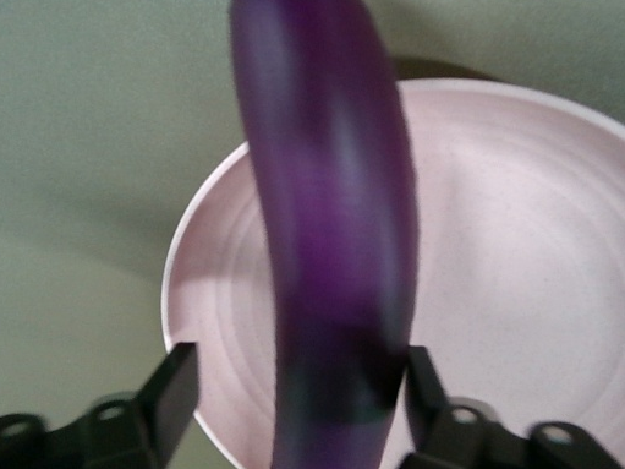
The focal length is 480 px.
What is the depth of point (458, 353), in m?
0.18
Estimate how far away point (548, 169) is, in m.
0.15
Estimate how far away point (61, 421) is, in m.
0.25
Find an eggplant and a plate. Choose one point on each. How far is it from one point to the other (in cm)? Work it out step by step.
Eggplant: at (322, 115), depth ≈ 10.4 cm
Plate: at (566, 295), depth ≈ 16.5 cm
Offset across the image ≈ 9.9 cm
Depth offset = 16.5 - 10.4 = 6.1 cm
Distance = sqrt(offset across the image^2 + depth offset^2) = sqrt(9.9^2 + 6.1^2) = 11.6 cm
